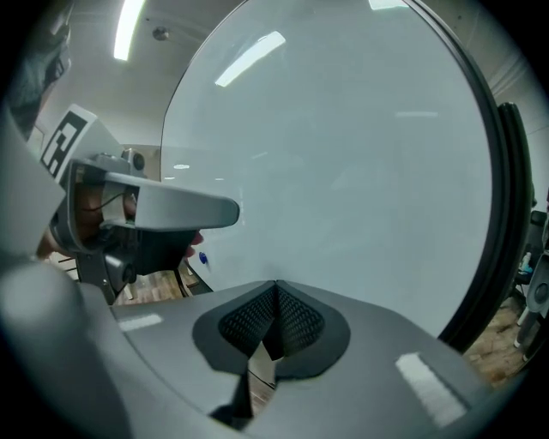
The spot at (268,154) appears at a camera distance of 0.130 m.
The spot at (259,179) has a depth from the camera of 0.141 m.
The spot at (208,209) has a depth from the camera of 0.085 m.
